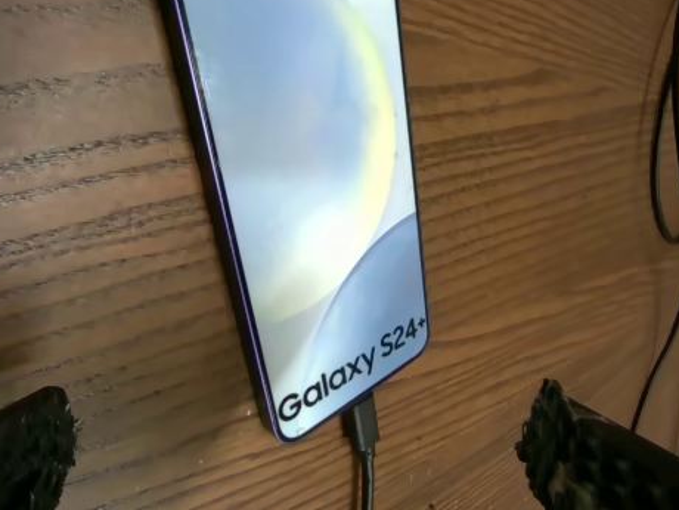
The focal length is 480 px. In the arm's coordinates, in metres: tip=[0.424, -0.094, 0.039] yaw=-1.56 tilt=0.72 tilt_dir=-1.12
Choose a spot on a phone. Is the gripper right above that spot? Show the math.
Phone: pixel (285, 43)
Spot straight below the gripper: (194, 342)
Error right in the picture ≈ 0.023 m
Error up in the picture ≈ 0.081 m
Picture right, in the arm's axes = (cos(yaw), sin(yaw)) = (cos(-1.56), sin(-1.56)) = (0.011, -1.000)
Picture up, in the arm's axes = (-sin(yaw), cos(yaw)) = (1.000, 0.011)
Move = error right * picture right + error up * picture up = 0.023 * (0.011, -1.000) + 0.081 * (1.000, 0.011) = (0.081, -0.022) m
Target = tip + move = (0.424, -0.094) + (0.081, -0.022) = (0.505, -0.116) m
Distance to move = sqrt(0.081^2 + (-0.022)^2) = 0.084 m
Lined up (within 0.02 m)? 0.084 >= 0.02, so no
